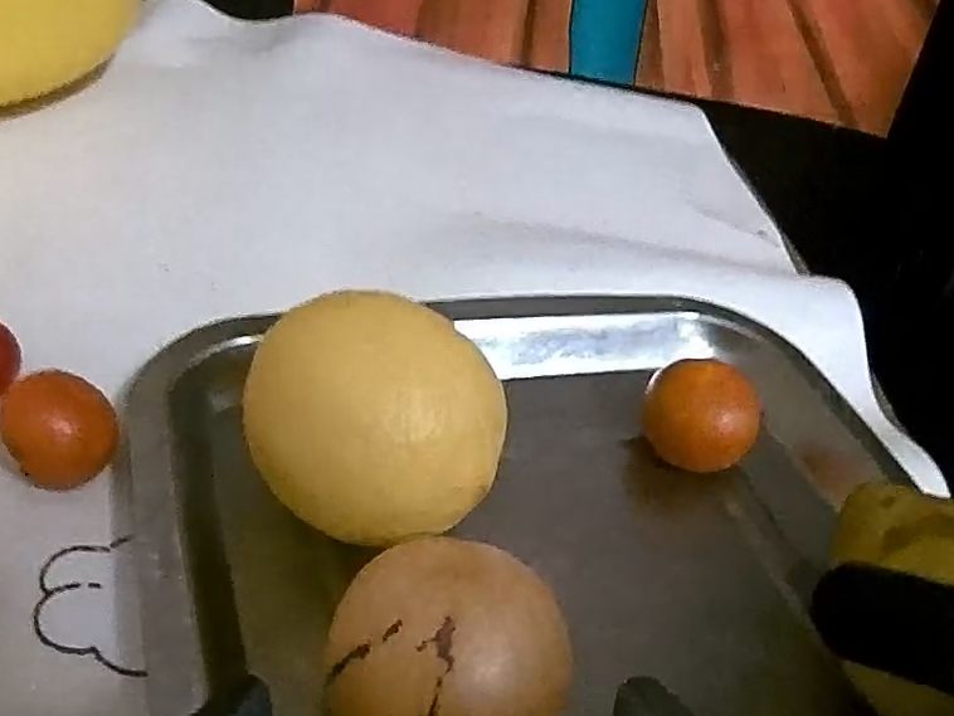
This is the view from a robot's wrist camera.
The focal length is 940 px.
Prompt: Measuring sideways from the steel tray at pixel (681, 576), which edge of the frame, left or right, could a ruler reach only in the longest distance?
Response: left

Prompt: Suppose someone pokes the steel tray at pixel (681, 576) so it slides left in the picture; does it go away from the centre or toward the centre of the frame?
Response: toward the centre

